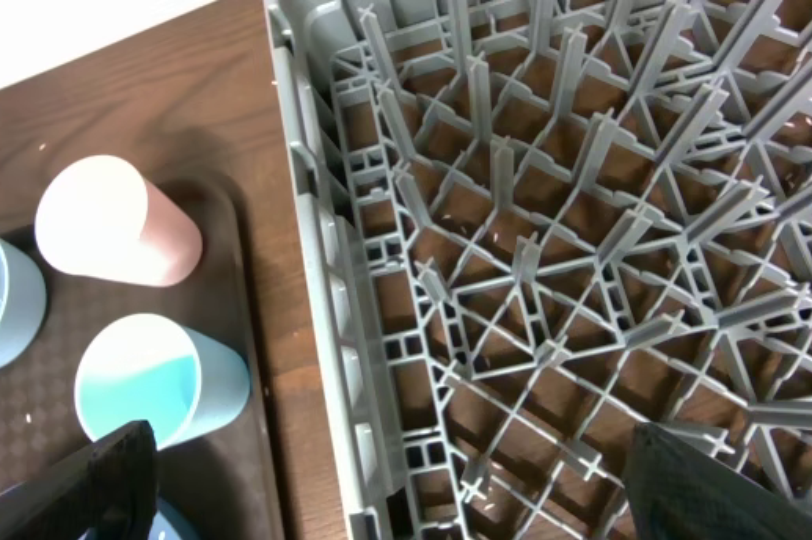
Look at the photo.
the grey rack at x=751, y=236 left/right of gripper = Right
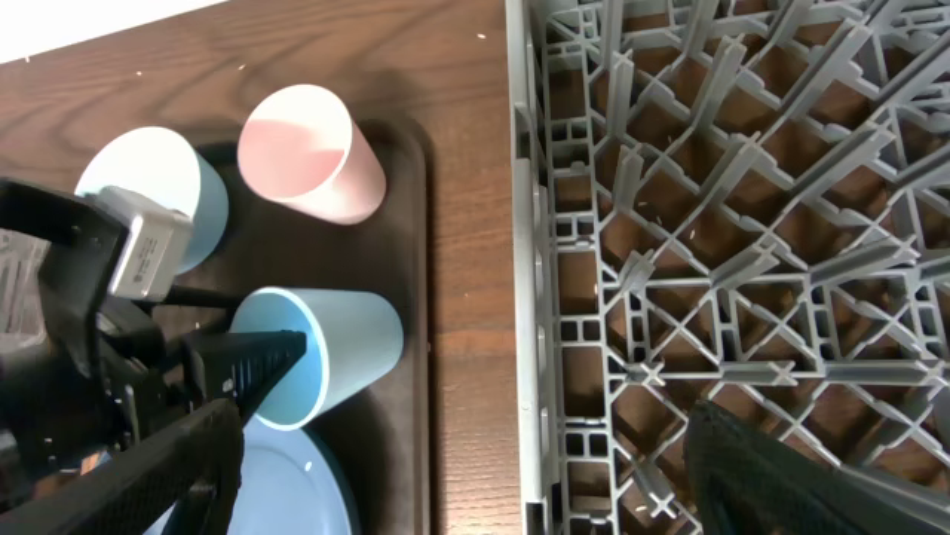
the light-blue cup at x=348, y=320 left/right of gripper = Left
